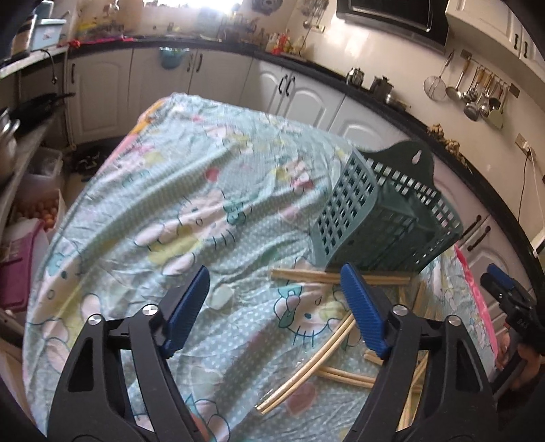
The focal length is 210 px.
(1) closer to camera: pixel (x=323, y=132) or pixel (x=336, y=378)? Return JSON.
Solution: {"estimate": "pixel (x=336, y=378)"}
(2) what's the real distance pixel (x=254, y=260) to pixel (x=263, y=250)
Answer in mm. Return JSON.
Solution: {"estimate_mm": 16}
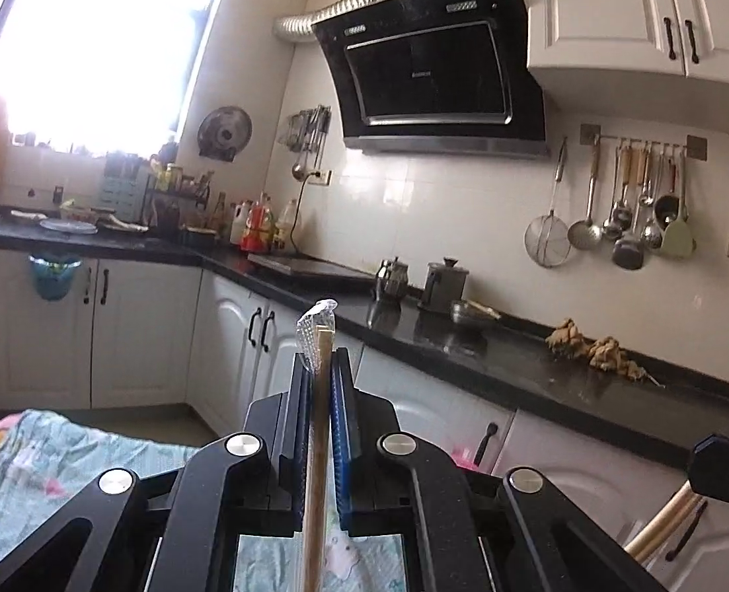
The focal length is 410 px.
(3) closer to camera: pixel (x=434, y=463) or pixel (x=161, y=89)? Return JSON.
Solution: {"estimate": "pixel (x=434, y=463)"}
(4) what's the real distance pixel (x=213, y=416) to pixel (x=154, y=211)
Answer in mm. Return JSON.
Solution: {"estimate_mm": 981}
